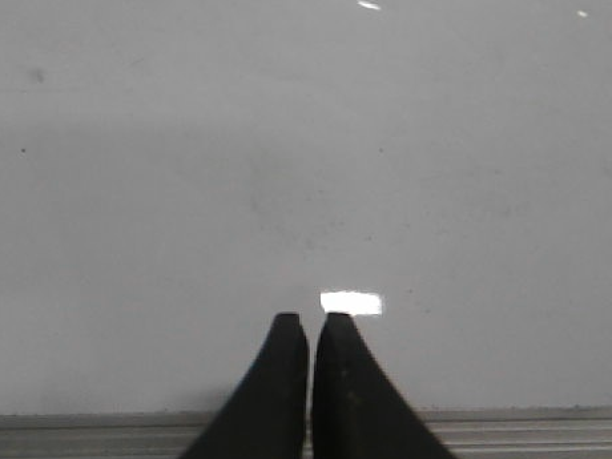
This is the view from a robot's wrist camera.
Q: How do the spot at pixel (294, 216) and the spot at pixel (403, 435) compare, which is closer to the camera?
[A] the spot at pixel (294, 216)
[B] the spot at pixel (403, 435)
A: [B] the spot at pixel (403, 435)
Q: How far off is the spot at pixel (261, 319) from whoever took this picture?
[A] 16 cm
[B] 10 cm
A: [A] 16 cm
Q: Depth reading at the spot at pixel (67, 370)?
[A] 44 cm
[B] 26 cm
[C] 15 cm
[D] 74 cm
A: [C] 15 cm
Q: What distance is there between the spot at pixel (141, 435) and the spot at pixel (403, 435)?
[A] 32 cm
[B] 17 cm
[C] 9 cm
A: [C] 9 cm
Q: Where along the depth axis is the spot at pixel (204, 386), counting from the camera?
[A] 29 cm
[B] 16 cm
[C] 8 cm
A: [B] 16 cm
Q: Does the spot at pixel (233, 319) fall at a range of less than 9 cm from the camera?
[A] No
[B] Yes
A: [A] No
